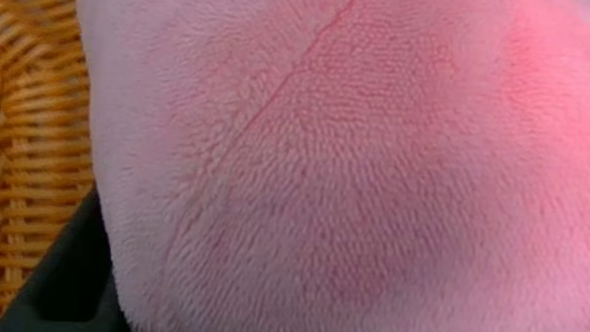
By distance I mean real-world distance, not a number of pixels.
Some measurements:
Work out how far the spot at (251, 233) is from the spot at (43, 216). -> 6.7 inches
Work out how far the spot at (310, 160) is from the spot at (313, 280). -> 0.5 inches
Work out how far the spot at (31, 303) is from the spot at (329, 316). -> 1.6 inches
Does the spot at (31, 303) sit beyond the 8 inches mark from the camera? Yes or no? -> No
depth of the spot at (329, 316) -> 2.4 inches
